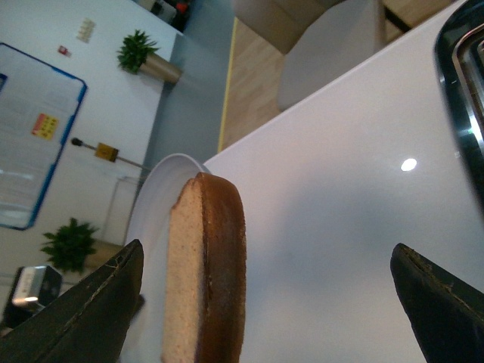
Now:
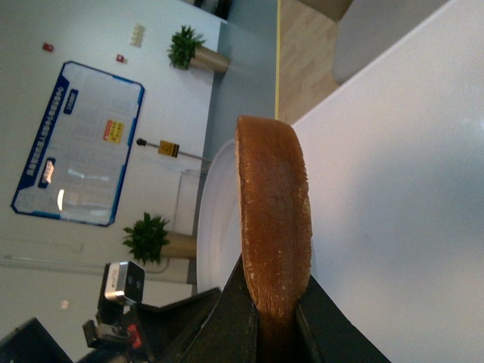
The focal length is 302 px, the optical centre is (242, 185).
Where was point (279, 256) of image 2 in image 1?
moved
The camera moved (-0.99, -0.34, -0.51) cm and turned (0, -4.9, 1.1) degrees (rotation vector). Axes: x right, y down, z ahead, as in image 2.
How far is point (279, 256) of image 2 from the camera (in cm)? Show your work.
Match in image 1: it moved, so can't triangulate
Depth ≈ 7.4 cm
